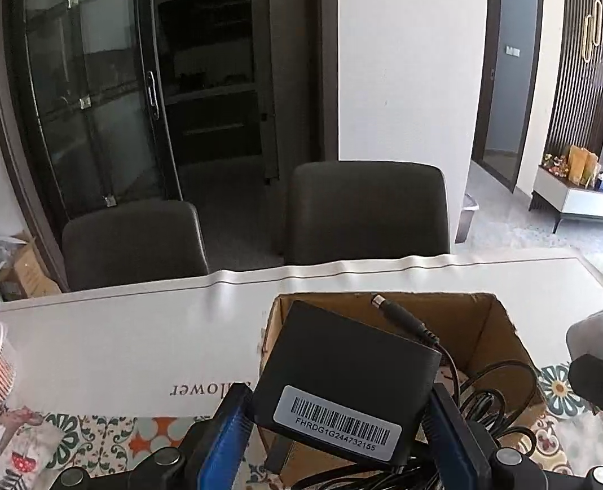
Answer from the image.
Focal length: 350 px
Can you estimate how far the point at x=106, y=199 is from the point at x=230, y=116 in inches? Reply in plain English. About 73.8 inches.
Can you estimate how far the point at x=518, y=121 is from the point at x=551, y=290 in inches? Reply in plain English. About 137.2 inches.
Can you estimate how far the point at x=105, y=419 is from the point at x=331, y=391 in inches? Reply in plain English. About 18.0 inches.
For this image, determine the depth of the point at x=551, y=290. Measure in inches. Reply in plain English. Close to 21.4 inches.
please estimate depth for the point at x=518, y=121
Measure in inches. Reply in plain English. Somewhere near 121.9 inches.
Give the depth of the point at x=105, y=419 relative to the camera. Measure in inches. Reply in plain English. Maybe 15.3 inches.
